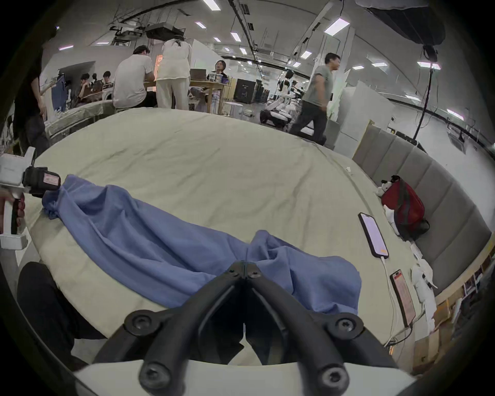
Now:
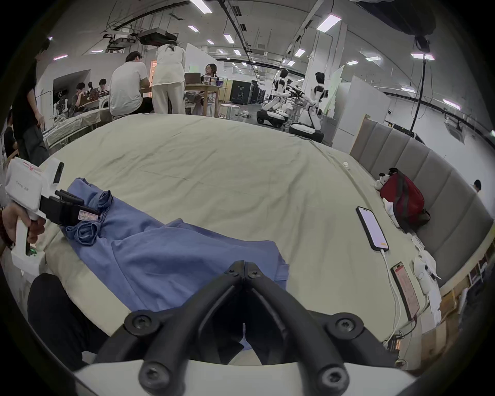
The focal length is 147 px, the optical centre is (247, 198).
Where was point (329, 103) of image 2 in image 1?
[333, 107]
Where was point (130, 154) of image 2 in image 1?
[132, 147]
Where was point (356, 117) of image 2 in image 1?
[360, 122]
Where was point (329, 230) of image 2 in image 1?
[333, 235]
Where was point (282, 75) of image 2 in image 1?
[287, 76]
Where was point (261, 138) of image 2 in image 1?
[266, 138]
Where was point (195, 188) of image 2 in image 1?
[199, 186]
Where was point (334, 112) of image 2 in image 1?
[338, 116]
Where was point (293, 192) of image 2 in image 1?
[297, 196]
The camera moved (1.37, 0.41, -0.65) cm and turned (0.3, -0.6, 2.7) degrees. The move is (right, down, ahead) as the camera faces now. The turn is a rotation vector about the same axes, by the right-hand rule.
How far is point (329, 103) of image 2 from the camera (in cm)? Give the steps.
In image 1: (333, 107)
Lens distortion: too large to triangulate
Depth ~ 255.2 cm
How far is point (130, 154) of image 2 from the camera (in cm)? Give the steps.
In image 1: (132, 147)
Lens distortion: too large to triangulate
Depth ~ 38.1 cm
